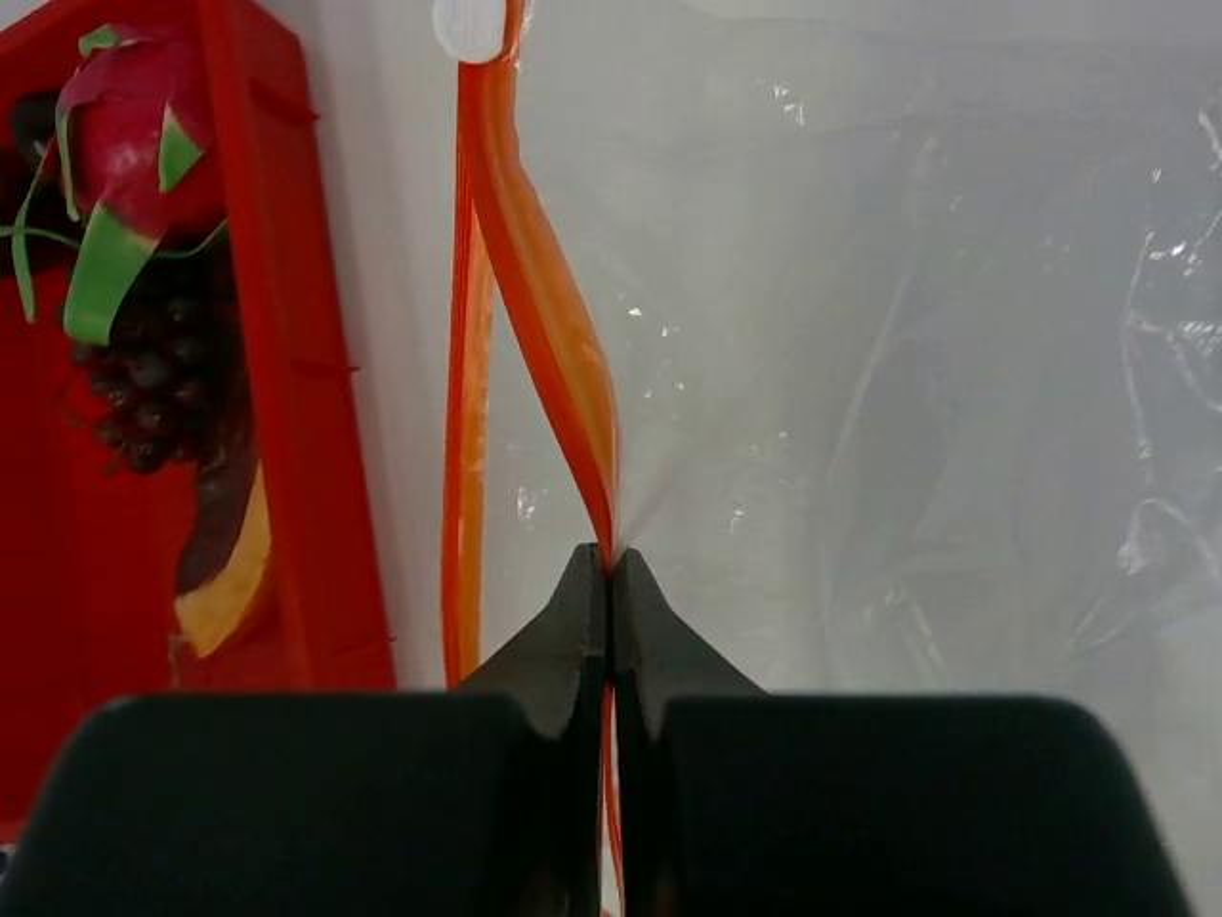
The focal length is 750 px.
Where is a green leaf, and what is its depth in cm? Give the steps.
Pixel: (117, 253)
Edges: (69, 337), (125, 228)
Span in the image = sqrt((125 - 69)**2 + (337 - 228)**2) = 123 px
Physical span ~ 5.9 cm
Depth = focal length * physical span / span in the image = 750 * 5.9 / 123 = 36.0 cm
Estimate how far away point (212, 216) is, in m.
0.381
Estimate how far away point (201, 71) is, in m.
0.361
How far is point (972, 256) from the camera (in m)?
0.296
